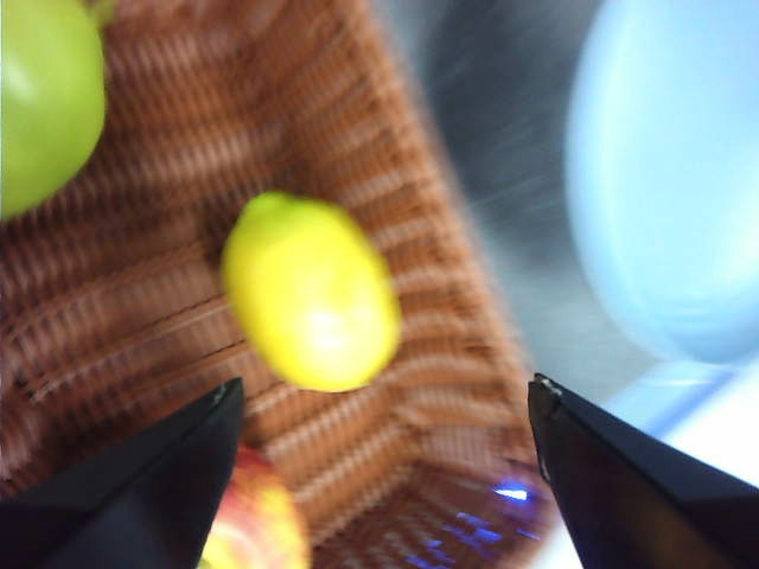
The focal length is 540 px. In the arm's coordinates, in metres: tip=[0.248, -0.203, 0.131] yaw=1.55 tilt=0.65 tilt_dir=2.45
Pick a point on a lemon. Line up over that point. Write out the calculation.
Lemon: at (311, 293)
Where the gripper would land: (309, 384)
Offset right in the picture ~ -0.004 m
Offset up in the picture ~ 0.031 m
Picture right, in the arm's axes = (cos(yaw), sin(yaw)) = (cos(1.55), sin(1.55)) = (0.021, 1.000)
Picture up, in the arm's axes = (-sin(yaw), cos(yaw)) = (-1.000, 0.021)
Move = offset right * picture right + offset up * picture up = -0.004 * (0.021, 1.000) + 0.031 * (-1.000, 0.021) = (-0.031, -0.003) m
Target = tip + move = (0.248, -0.203) + (-0.031, -0.003) = (0.217, -0.206) m
Length of the move = sqrt((-0.031)**2 + (-0.003)**2) = 0.031 m
Lined up already (within 0.02 m)? 0.031 >= 0.02, so no
